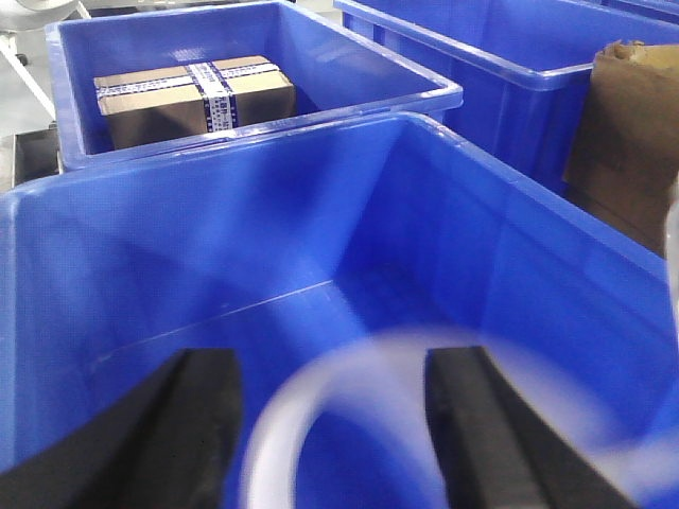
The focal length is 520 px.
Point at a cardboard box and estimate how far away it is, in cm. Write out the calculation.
Position in the image: (156, 105)
Edge pixels: (102, 114), (292, 85)
Apparent span = sqrt((292 - 102)^2 + (114 - 85)^2) = 192 px
Physical span ≈ 23.6 cm
Depth = focal length * physical span / apparent span = 520 * 23.6 / 192 = 63.9 cm
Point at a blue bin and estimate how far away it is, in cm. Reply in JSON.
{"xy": [345, 76], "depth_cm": 67.5}
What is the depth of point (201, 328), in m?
0.450
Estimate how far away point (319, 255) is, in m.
0.482
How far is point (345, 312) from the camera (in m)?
0.464
